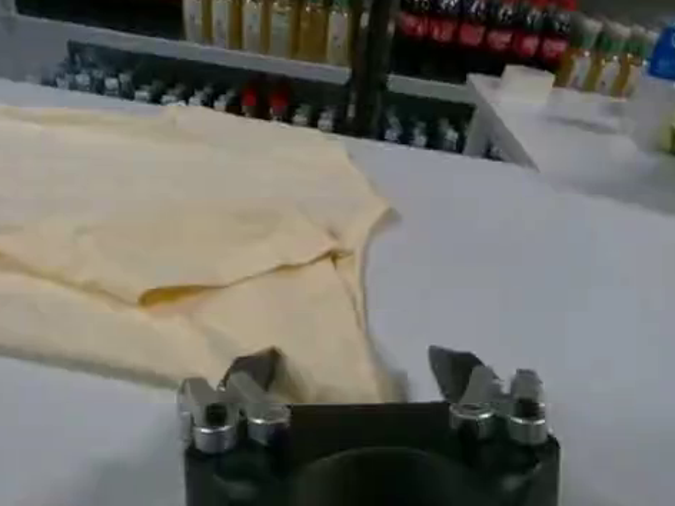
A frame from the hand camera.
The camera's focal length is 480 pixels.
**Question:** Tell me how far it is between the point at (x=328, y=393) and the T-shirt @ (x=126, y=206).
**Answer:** Straight line: 21.5 centimetres.

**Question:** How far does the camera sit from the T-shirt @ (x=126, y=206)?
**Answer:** Its depth is about 34.0 centimetres.

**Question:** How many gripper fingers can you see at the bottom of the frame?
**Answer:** There are two gripper fingers.

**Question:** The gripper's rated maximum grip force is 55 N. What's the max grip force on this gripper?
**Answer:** The gripper's rated maximum grip force is 55 N.

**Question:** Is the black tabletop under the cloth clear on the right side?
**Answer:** The tabletop is white, not black.

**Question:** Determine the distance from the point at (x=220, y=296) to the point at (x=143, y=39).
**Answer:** ~114.4 centimetres

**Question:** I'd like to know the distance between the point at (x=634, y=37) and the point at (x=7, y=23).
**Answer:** About 156.7 centimetres apart.

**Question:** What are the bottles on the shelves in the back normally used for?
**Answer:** They're normally used to hold drinks.

